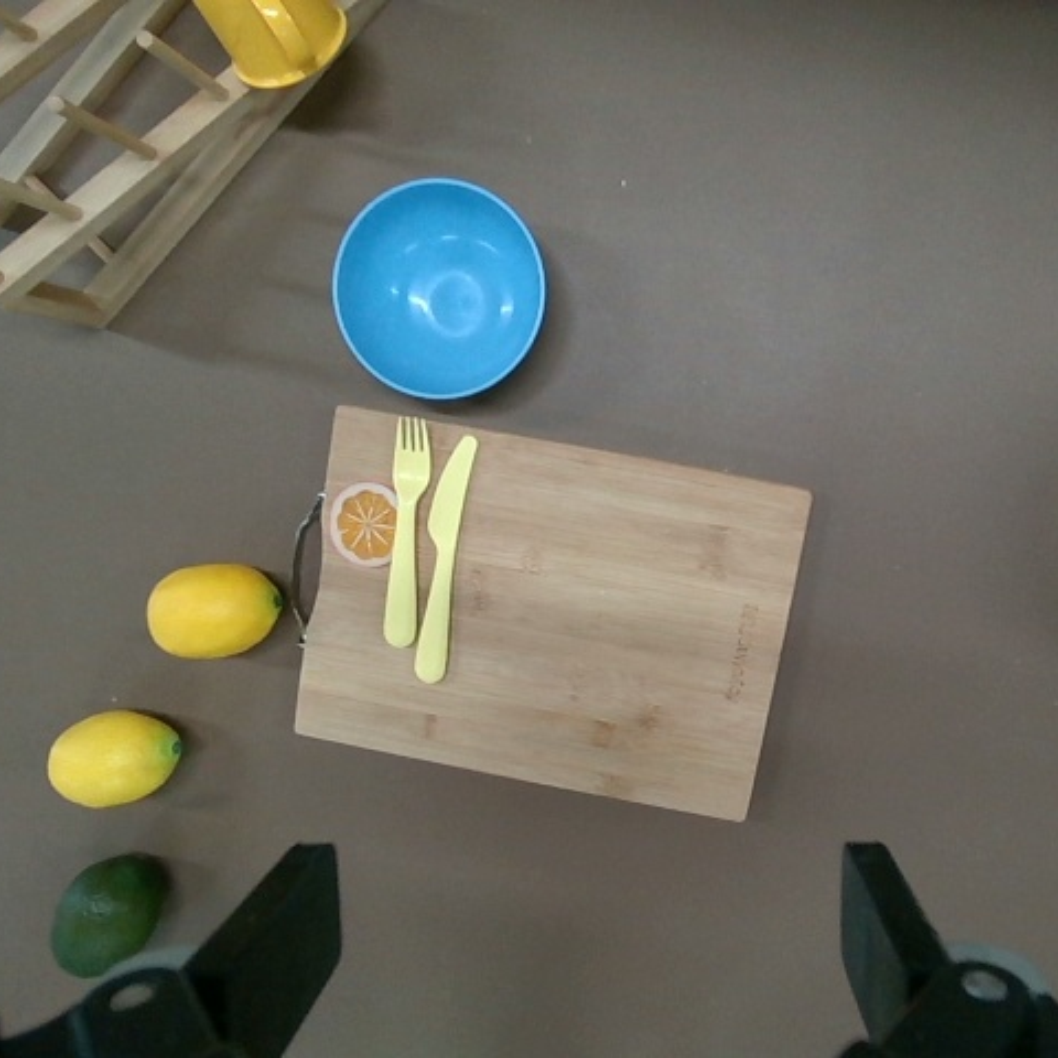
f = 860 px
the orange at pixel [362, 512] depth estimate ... 58.7 cm
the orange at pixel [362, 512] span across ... 4.7 cm
